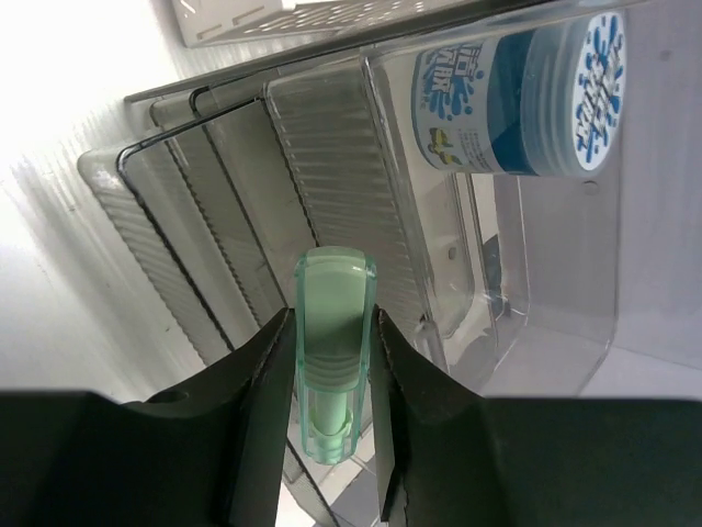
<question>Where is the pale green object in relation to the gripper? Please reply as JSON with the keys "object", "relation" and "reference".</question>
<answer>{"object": "pale green object", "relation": "between", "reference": "gripper jaws"}</answer>
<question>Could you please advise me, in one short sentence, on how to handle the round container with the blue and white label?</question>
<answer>Grip it gently around its sides, and avoid knocking the clear plastic around it.</answer>
<question>please estimate depth for the spot at column 181, row 55</question>
<answer>Along the camera's viewing axis, the spot at column 181, row 55 is 0.225 meters out.</answer>
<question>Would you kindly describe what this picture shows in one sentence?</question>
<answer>A dark gripper holds a pale green object with a translucent casing above clear plastic bins, with a blue and white labelled container nearby.</answer>
<question>Between the spot at column 591, row 148 and the spot at column 378, row 317, what's closest to the camera?</question>
<answer>For the spot at column 591, row 148 versus the spot at column 378, row 317, closer to the camera is the spot at column 378, row 317.</answer>
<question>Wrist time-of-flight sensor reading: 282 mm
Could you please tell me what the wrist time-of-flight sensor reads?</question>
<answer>It reads 282 mm.</answer>
<question>The point at column 335, row 317 or the spot at column 33, row 255: which one is nearer the camera?</question>
<answer>Between the point at column 335, row 317 and the spot at column 33, row 255, the one more in the foreground is the point at column 335, row 317.</answer>
<question>I'd like the distance from the camera to the spot at column 404, row 382.</question>
<answer>Along the camera's viewing axis, the spot at column 404, row 382 is 0.084 meters out.</answer>
